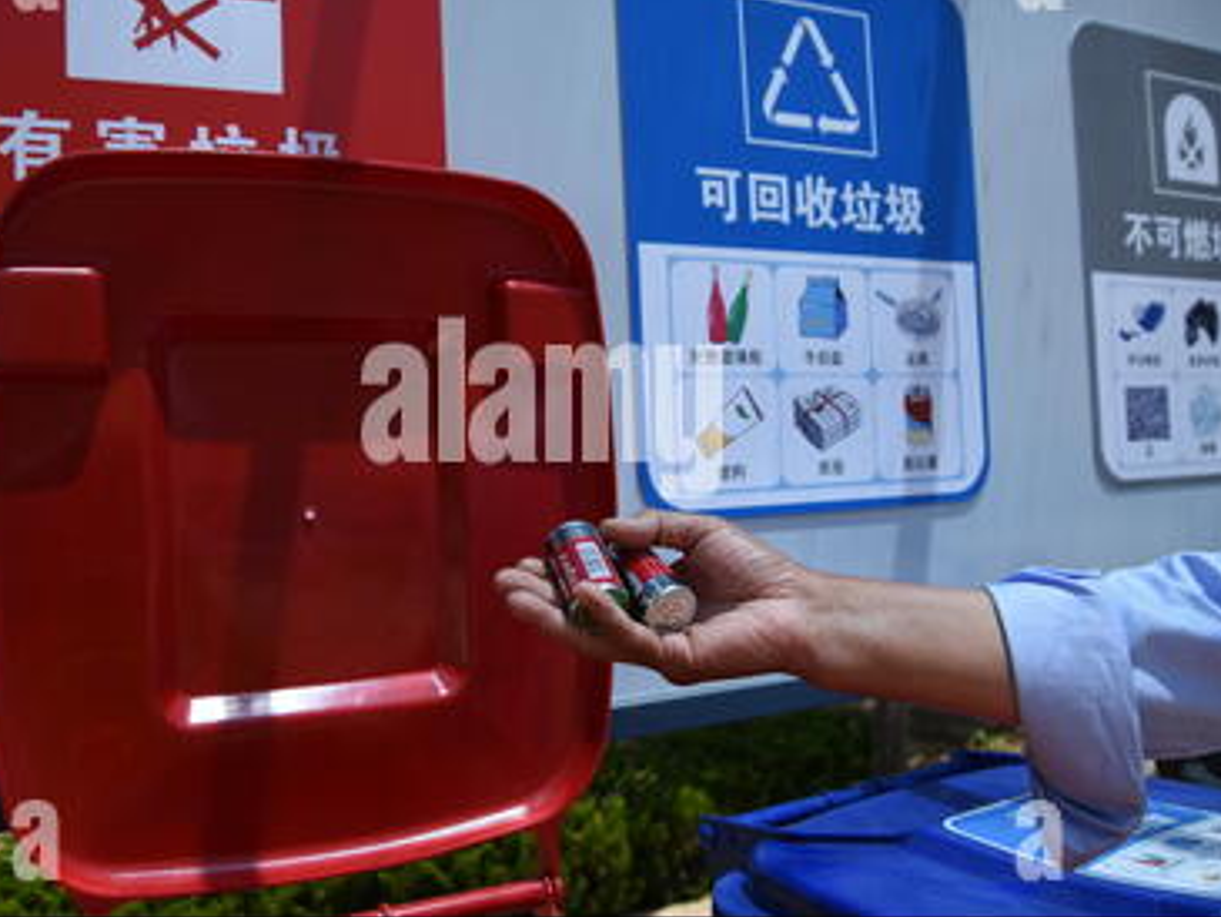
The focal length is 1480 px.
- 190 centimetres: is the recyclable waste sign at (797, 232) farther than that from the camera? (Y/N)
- N
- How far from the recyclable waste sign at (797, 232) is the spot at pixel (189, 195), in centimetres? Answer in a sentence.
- Measured point to point, the spot at pixel (189, 195) and the recyclable waste sign at (797, 232) are 57.6 centimetres apart.
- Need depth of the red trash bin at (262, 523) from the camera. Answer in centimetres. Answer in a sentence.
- From the viewpoint of this photo, the red trash bin at (262, 523) is 113.3 centimetres away.
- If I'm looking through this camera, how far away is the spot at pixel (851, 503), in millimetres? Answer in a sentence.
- The camera sees the spot at pixel (851, 503) at a depth of 1397 millimetres.
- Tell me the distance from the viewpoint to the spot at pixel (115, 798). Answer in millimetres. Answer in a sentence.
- From the lens, the spot at pixel (115, 798) is about 1082 millimetres away.
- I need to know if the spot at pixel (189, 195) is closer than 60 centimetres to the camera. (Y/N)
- N
